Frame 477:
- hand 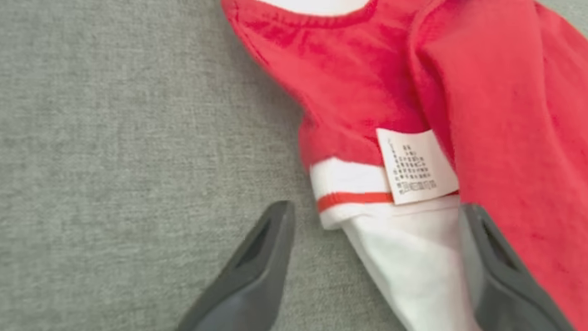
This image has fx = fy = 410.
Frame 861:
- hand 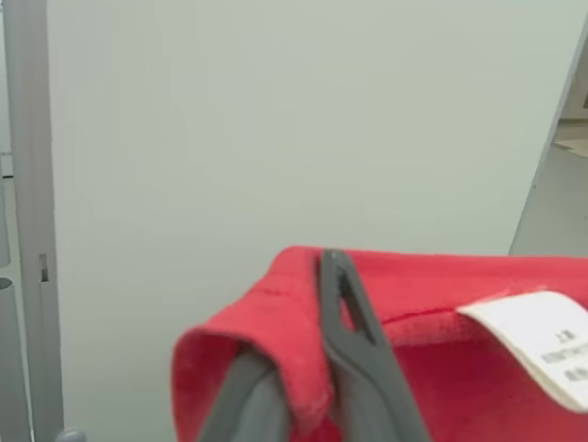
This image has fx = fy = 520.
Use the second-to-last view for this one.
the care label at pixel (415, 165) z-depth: 130 millimetres.
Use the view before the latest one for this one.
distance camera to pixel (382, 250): 114 millimetres.
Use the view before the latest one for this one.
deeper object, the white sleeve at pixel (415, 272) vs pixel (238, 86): Pixel (238, 86).
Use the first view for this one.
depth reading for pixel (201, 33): 157 millimetres.
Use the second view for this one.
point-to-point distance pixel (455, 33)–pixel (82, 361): 714 millimetres.
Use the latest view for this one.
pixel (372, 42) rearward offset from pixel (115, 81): 178 millimetres.
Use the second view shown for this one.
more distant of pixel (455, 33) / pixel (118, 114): Pixel (455, 33).
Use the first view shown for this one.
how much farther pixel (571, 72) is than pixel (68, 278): 66 millimetres.
